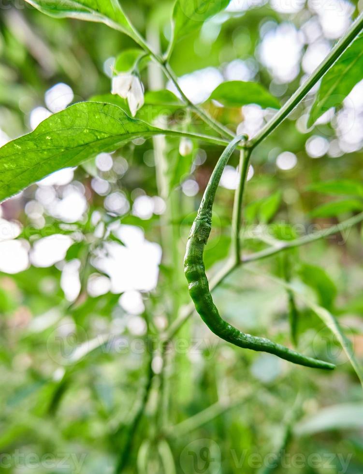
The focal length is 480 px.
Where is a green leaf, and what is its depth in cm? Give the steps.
Position in the image: (149, 106)
Endpoints: (89, 99), (184, 106)
Apparent span = √((184 − 89)² + (106 − 99)²) = 95 px
Actual span ≈ 4.1 cm
Depth = focal length × actual span ÷ apparent span = 480 × 4.1 ÷ 95 = 20.7 cm
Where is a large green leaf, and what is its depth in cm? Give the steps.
Position in the image: (243, 95)
Endpoints: (212, 91), (277, 99)
Apparent span = √((277 − 212)² + (99 − 91)²) = 65 px
Actual span ≈ 2.7 cm
Depth = focal length × actual span ÷ apparent span = 480 × 2.7 ÷ 65 = 19.9 cm
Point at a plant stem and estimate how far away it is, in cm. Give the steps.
Position in the image: (239, 204)
Endpoints: (236, 261), (243, 149)
Apparent span = √((243 − 236)² + (261 − 149)²) = 112 px
Actual span ≈ 4.1 cm
Depth = focal length × actual span ÷ apparent span = 480 × 4.1 ÷ 112 = 17.6 cm
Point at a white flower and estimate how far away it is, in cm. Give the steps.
Position in the image: (129, 90)
Endpoints: (119, 74), (139, 108)
Apparent span = √((139 − 119)² + (108 − 74)²) = 39 px
Actual span ≈ 1.5 cm
Depth = focal length × actual span ÷ apparent span = 480 × 1.5 ÷ 39 = 18.5 cm
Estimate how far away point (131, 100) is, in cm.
18.3
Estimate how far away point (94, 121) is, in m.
0.155
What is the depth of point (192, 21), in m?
0.190
